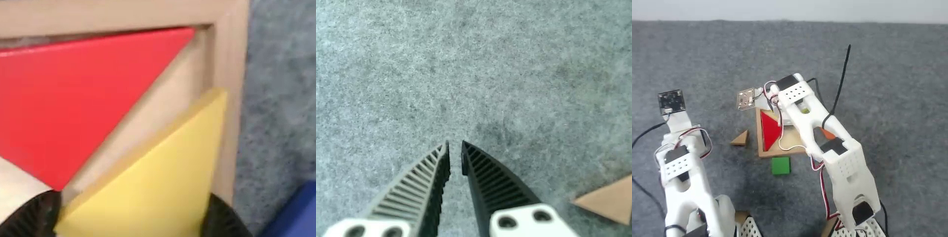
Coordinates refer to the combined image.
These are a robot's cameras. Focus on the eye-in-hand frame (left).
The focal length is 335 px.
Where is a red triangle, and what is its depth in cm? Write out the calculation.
Position in the image: (31, 94)
Endpoints: (30, 47), (46, 183)
Size in pixels = √((46 − 30)² + (183 − 47)²) = 137 px
Real size ≈ 4.5 cm
Distance = focal length × real size / size in pixels = 335 × 4.5 / 137 = 11.0 cm
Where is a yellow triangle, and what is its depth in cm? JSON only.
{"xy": [153, 229], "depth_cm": 11.3}
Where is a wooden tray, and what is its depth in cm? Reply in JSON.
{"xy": [232, 42], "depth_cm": 10.2}
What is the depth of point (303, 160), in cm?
13.1
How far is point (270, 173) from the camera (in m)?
0.13
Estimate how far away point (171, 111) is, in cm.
11.5
